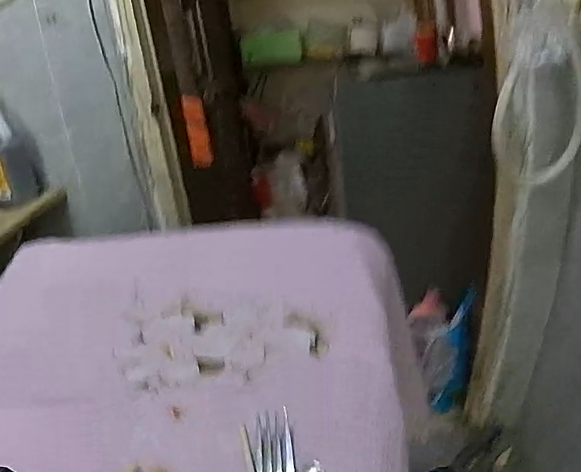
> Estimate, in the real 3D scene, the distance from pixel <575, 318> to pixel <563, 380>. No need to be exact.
about 13 centimeters
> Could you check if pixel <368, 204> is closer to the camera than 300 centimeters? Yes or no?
yes
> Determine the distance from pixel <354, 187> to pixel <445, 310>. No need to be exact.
about 49 centimeters
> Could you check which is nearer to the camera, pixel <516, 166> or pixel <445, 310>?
pixel <516, 166>
